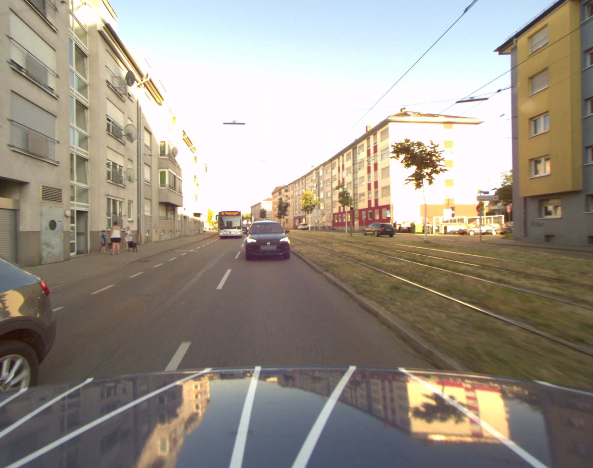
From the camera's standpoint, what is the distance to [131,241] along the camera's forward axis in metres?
15.5

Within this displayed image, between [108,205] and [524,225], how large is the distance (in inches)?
1107

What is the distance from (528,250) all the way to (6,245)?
2570 cm

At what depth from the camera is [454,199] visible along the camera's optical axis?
43236 mm

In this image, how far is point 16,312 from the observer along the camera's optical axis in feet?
6.55

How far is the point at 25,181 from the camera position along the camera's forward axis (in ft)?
27.8

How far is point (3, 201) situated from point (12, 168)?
1.48 meters

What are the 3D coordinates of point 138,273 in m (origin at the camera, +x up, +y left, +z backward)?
(-1.40, 5.61, -9.18)

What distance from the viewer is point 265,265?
11053 millimetres

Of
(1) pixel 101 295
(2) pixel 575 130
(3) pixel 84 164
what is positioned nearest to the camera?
(1) pixel 101 295

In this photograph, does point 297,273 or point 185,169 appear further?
point 185,169

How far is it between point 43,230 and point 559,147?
27797 mm

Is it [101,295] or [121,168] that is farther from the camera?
[121,168]

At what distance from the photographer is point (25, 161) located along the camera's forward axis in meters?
8.43

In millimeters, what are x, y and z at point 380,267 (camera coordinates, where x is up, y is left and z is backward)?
(-1035, -2534, -9301)

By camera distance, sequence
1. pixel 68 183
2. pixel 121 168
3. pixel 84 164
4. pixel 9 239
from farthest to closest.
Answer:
1. pixel 121 168
2. pixel 84 164
3. pixel 68 183
4. pixel 9 239

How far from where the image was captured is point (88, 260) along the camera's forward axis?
11582mm

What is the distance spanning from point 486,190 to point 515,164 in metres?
19.0

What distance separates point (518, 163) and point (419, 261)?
18.2 metres

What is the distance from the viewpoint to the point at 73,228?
38.8ft

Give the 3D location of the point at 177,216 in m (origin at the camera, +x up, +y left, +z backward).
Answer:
(1.94, 13.10, -28.85)

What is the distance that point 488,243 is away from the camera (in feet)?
77.6

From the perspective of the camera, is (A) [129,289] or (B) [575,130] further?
(B) [575,130]
